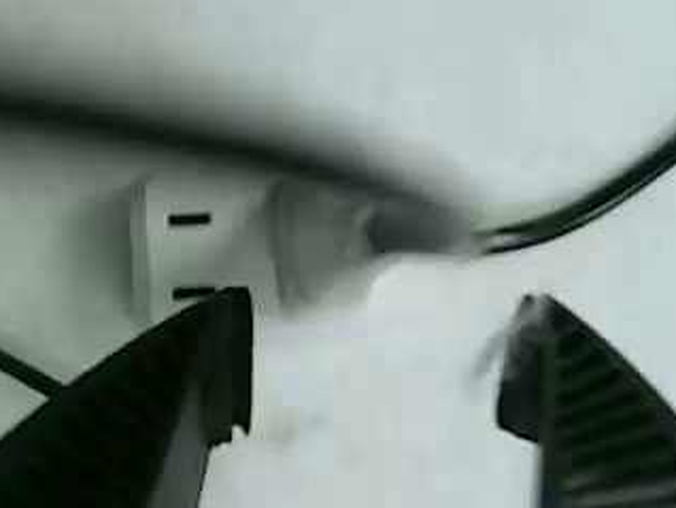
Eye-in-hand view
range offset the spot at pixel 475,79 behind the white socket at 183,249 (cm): 2.5
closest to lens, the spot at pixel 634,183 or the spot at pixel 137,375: spot at pixel 137,375
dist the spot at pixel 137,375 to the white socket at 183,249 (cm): 4.8
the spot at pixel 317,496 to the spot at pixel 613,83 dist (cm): 9.9
